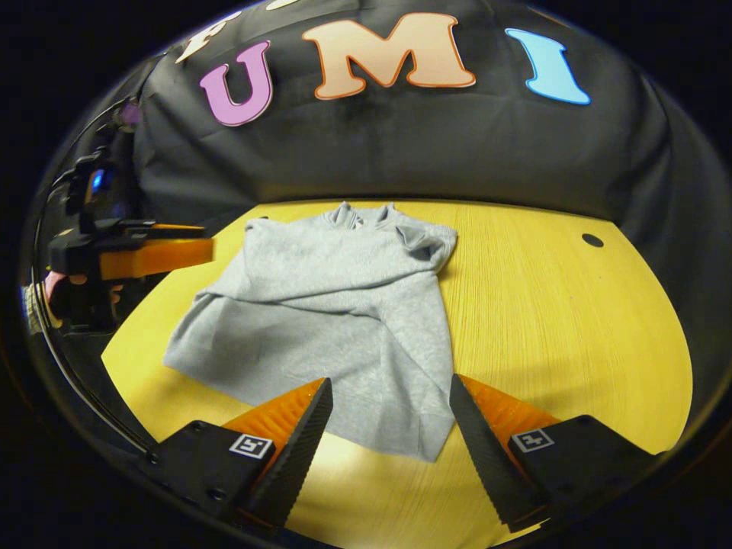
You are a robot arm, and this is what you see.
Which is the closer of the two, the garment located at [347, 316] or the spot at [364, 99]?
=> garment located at [347, 316]
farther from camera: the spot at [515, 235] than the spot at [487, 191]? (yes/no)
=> no
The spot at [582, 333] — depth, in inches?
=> 7.7
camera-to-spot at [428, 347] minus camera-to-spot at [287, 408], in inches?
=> 4.6
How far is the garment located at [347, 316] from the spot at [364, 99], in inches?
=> 20.4
